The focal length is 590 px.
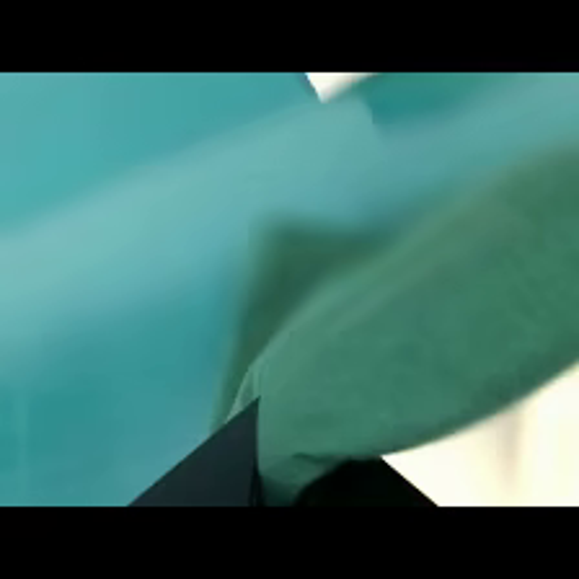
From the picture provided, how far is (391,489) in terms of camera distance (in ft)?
0.357

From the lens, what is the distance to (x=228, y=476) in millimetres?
117

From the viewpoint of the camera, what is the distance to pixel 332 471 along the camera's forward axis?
11.9cm

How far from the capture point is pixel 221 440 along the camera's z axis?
0.135 meters

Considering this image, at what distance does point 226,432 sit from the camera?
139mm
